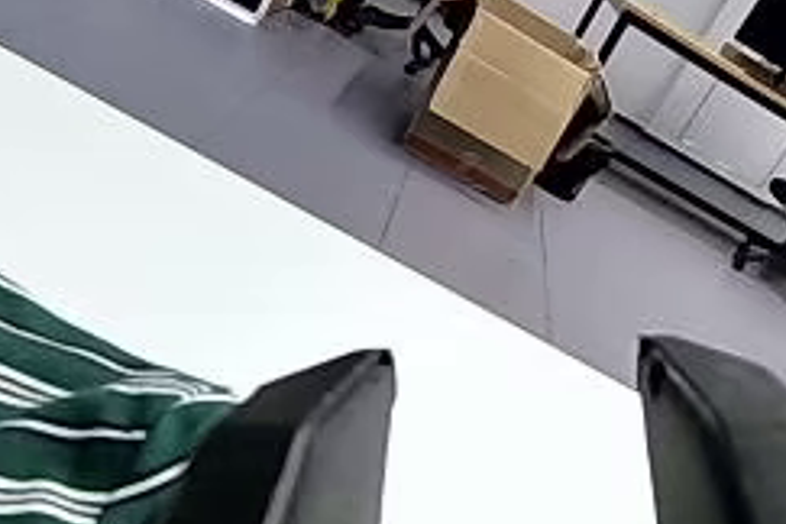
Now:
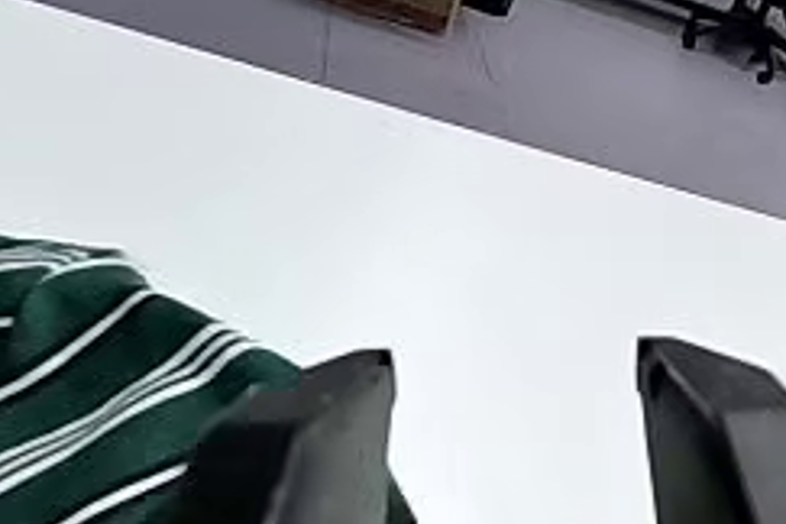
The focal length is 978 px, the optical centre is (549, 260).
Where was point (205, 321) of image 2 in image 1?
hidden
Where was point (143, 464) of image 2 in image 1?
out of view
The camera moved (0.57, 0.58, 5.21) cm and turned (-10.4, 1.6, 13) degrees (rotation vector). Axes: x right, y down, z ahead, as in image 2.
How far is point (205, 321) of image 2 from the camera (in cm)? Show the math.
In image 1: hidden, so can't triangulate
Estimated depth ~ 23.5 cm
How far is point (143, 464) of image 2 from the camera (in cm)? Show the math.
In image 1: out of view, so can't triangulate
Estimated depth ~ 20.4 cm
